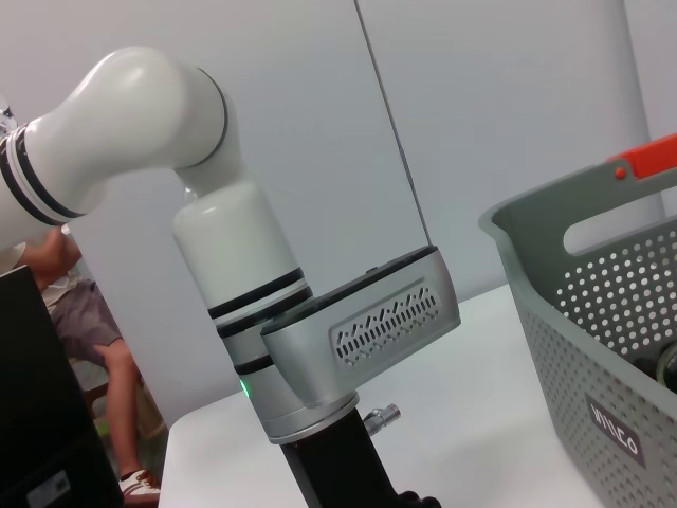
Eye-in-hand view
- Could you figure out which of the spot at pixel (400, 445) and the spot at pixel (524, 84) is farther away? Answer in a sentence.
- The farther one is the spot at pixel (524, 84).
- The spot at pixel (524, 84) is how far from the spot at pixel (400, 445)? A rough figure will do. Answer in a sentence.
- The distance is about 0.44 m.
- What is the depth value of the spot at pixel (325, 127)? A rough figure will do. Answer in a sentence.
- I'd say 0.73 m.
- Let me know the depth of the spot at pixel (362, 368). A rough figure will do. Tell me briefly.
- 0.35 m.
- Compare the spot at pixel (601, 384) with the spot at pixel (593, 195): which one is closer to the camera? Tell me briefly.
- the spot at pixel (601, 384)
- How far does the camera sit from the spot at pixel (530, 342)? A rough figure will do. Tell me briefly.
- 0.46 m from the camera.
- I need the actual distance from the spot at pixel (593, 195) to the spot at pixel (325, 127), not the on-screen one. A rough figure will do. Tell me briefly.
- Around 0.33 m, point to point.
